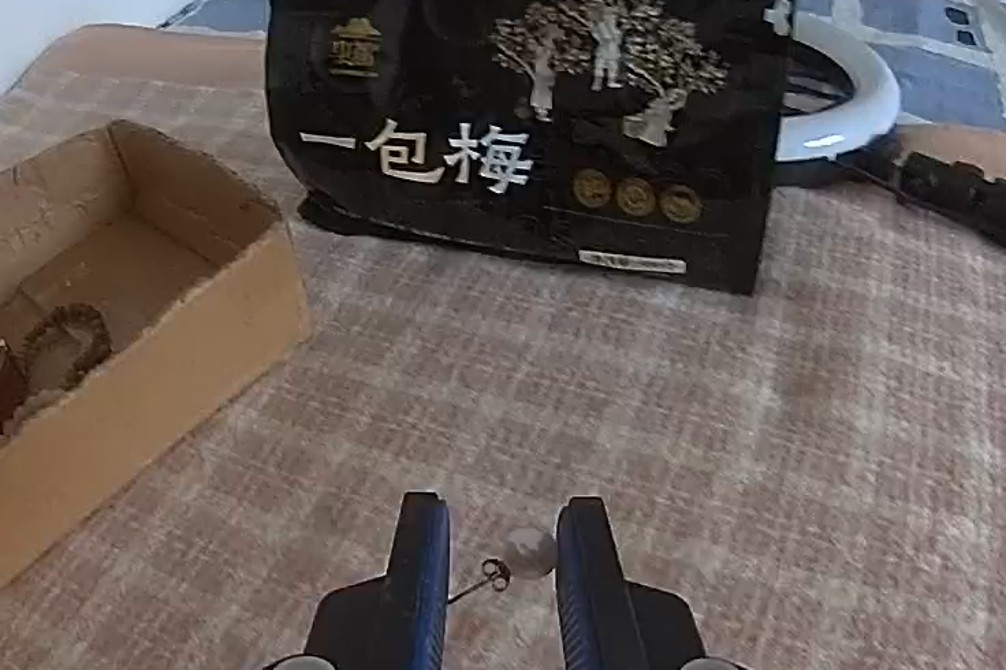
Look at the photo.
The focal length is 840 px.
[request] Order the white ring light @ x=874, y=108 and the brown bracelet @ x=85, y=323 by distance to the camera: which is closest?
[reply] The brown bracelet
